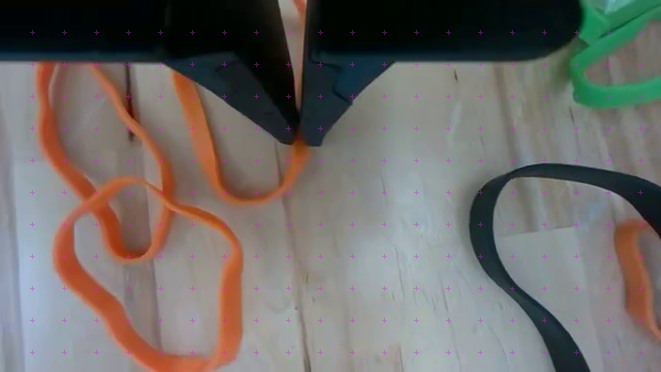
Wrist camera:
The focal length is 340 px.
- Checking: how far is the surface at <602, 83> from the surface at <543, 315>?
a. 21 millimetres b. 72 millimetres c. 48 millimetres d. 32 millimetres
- b.
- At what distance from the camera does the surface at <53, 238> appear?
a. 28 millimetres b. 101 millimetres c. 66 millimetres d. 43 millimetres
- b.
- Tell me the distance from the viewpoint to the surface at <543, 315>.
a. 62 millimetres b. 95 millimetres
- b.
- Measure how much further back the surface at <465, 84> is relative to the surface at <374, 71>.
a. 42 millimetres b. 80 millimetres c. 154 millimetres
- a.
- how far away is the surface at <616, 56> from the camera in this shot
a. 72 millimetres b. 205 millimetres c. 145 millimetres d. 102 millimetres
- d.
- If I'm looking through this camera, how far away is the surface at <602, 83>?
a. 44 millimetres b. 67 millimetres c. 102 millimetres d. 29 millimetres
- c.
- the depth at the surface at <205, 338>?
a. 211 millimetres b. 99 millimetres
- b.
